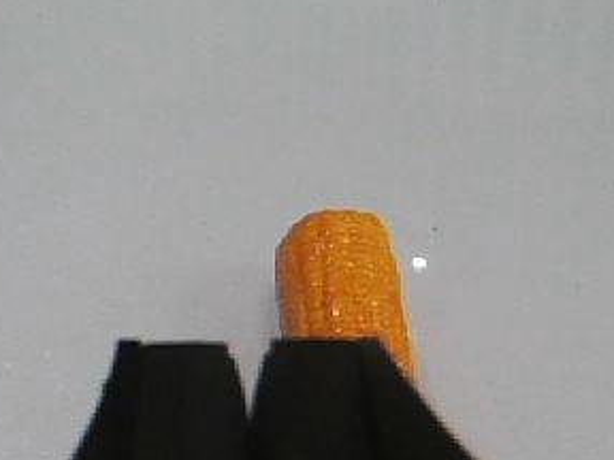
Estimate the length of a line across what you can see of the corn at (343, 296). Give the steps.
True size ≈ 4.3 cm
Edges: (277, 304), (402, 290)
Size in the image = √((402 − 277)² + (304 − 290)²) = 126 px
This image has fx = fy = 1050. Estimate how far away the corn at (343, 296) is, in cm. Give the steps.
Depth = focal length × true size / size in the image = 1050 × 4.3 / 126 = 35.8 cm
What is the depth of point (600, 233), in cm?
44.5
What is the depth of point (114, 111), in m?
0.55
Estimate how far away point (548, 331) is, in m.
0.39
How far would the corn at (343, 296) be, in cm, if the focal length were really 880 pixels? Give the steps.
Depth = focal length × true size / size in the image = 880 × 4.3 / 126 = 30.0 cm
